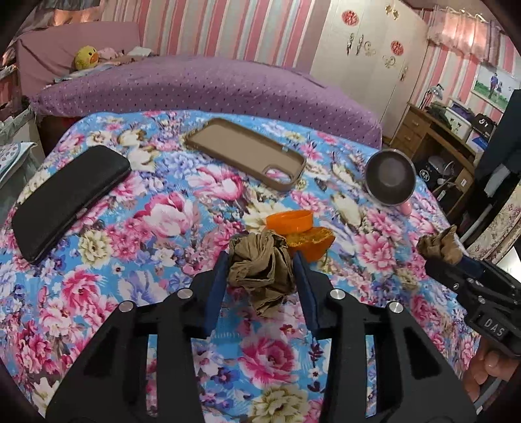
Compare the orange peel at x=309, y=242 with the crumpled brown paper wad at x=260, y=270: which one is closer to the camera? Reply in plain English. Between the orange peel at x=309, y=242 and the crumpled brown paper wad at x=260, y=270, the one that comes first in depth is the crumpled brown paper wad.
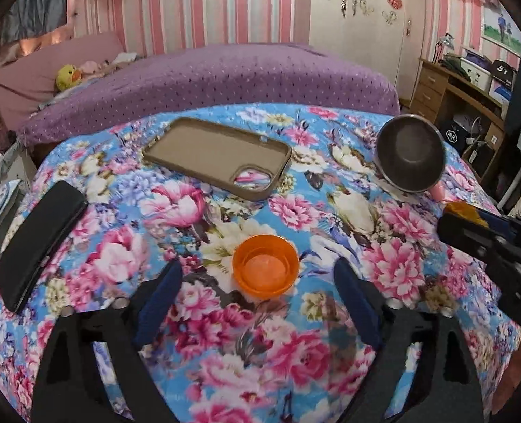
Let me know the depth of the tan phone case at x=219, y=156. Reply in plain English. The tan phone case at x=219, y=156 sits 7.6 inches from the camera.
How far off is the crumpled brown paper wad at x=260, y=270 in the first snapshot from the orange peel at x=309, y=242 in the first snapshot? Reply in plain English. The vector from the orange peel at x=309, y=242 in the first snapshot to the crumpled brown paper wad at x=260, y=270 in the first snapshot has a length of 2.1 inches.
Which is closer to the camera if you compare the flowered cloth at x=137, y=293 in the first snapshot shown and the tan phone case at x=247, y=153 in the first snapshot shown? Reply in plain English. Measured from the camera, the closer of the flowered cloth at x=137, y=293 in the first snapshot shown and the tan phone case at x=247, y=153 in the first snapshot shown is the flowered cloth.
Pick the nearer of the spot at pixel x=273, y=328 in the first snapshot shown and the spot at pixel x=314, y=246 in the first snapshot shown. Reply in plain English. When the spot at pixel x=273, y=328 in the first snapshot shown and the spot at pixel x=314, y=246 in the first snapshot shown are compared by distance to the camera, the closer is the spot at pixel x=273, y=328 in the first snapshot shown.
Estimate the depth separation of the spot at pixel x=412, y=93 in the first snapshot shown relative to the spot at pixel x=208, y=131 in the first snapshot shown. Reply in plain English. Relative to the spot at pixel x=208, y=131 in the first snapshot shown, the spot at pixel x=412, y=93 in the first snapshot shown is further back by 63.8 inches.
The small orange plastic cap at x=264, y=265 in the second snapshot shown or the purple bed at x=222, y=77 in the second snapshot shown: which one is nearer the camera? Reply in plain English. Out of the small orange plastic cap at x=264, y=265 in the second snapshot shown and the purple bed at x=222, y=77 in the second snapshot shown, closest to the camera is the small orange plastic cap.
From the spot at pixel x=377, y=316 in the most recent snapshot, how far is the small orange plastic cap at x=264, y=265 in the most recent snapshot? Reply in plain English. The actual distance between the spot at pixel x=377, y=316 in the most recent snapshot and the small orange plastic cap at x=264, y=265 in the most recent snapshot is close to 3.1 inches.
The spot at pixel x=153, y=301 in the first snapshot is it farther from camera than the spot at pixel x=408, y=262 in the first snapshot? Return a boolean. false
